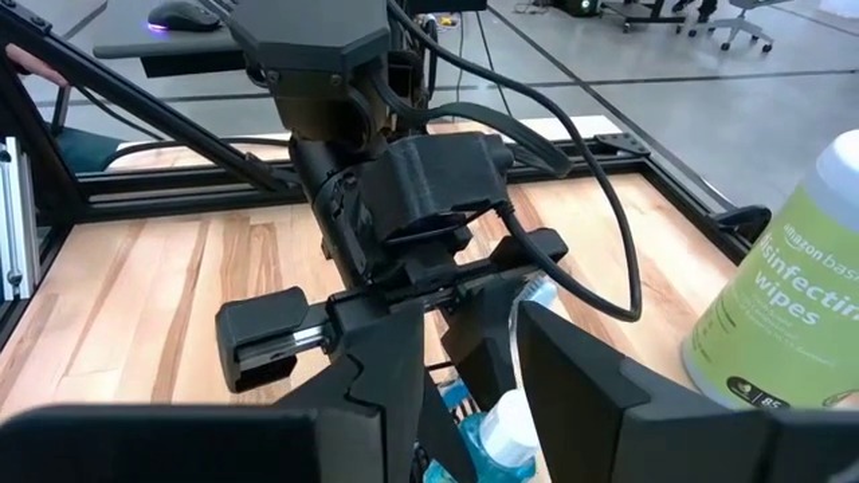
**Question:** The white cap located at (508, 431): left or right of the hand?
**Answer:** Right

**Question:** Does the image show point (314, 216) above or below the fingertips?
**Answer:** Above

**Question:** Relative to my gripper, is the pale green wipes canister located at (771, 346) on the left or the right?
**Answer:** Right

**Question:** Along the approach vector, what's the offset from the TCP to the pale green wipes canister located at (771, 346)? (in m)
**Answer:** 0.165 meters

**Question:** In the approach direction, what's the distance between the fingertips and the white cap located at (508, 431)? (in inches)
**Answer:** 2.1 inches

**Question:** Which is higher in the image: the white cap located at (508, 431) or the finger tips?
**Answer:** The finger tips

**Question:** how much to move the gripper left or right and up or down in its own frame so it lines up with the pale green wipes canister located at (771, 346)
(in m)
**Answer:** Right by 0.231 meters, down by 0.120 meters

